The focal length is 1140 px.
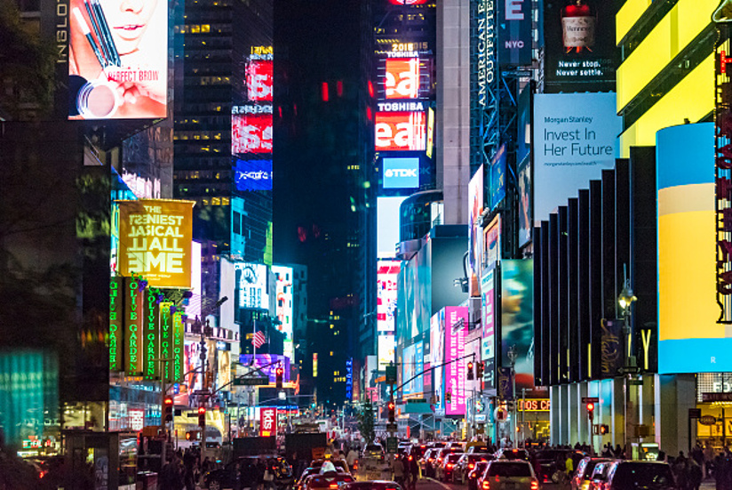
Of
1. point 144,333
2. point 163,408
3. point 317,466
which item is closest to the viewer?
point 317,466

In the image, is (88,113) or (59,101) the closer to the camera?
(59,101)

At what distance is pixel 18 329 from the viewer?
13102mm

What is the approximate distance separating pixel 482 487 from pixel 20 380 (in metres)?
13.6

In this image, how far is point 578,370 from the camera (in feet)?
228

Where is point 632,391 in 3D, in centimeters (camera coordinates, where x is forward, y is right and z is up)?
(5584, 1309, -719)

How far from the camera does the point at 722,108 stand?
36.2 metres

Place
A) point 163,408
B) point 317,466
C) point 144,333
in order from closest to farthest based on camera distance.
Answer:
point 317,466, point 163,408, point 144,333

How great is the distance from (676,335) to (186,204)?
106 ft

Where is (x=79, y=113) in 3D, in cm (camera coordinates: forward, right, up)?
(5509, -1386, 636)

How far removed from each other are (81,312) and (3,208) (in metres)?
33.9

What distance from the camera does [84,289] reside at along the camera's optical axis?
51906 mm

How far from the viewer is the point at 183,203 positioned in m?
71.2

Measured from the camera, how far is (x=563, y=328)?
74.8m

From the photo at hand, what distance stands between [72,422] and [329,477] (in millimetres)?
18130

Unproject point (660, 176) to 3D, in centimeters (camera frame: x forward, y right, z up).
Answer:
(5494, 1421, 330)

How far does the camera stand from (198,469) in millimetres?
58594

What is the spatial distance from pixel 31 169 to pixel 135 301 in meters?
40.5

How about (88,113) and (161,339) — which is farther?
(161,339)

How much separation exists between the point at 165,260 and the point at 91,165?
22969mm

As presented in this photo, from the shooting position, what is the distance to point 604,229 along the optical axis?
62.1 meters

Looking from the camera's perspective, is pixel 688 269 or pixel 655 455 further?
pixel 688 269

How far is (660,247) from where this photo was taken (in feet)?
180
